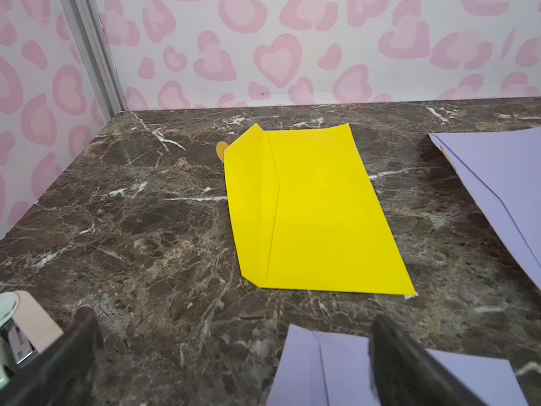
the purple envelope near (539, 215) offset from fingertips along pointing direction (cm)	13.2
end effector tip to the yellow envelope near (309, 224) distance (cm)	17.5
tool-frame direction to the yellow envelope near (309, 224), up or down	down
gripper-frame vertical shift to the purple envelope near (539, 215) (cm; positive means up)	-5.2
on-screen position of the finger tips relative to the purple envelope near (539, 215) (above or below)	below
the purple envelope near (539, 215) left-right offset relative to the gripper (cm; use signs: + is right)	25.6
